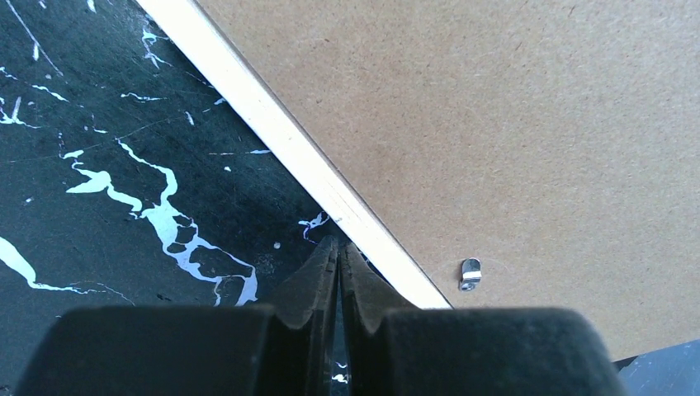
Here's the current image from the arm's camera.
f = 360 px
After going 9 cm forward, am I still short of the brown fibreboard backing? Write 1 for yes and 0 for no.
0
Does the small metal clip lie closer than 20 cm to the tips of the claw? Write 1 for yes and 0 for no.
1
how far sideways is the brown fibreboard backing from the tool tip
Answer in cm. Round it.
7 right
